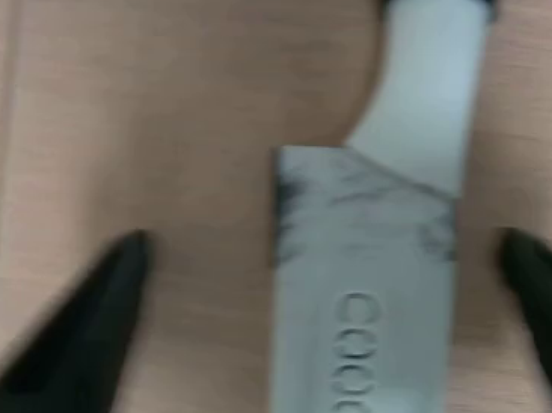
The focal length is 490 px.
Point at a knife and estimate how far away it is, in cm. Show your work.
Pixel: (368, 193)
Endpoints: (276, 240), (456, 261)
Span in pixels = √((456 − 276)² + (261 − 240)²) = 181 px
Physical span ≈ 4.7 cm
Depth = focal length × physical span ÷ span in pixels = 490 × 4.7 ÷ 181 = 12.7 cm
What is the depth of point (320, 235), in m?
0.12
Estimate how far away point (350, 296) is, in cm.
12.4
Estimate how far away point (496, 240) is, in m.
0.14
